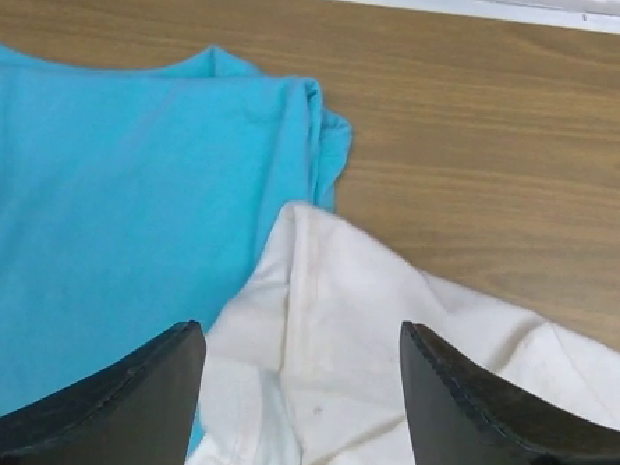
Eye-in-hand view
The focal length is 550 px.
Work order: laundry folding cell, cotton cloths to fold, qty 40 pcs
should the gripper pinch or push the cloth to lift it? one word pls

Pinch

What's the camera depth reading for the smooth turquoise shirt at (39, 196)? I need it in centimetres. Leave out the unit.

28.9

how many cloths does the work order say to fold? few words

40 pcs

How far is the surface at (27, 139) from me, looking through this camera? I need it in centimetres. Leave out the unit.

29.3

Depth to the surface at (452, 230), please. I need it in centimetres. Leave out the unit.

29.0

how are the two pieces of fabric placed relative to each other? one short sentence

The white fabric is next to the blue fabric, on its right.

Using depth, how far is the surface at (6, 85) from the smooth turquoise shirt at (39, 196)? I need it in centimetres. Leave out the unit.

6.2

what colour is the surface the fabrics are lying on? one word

Brown

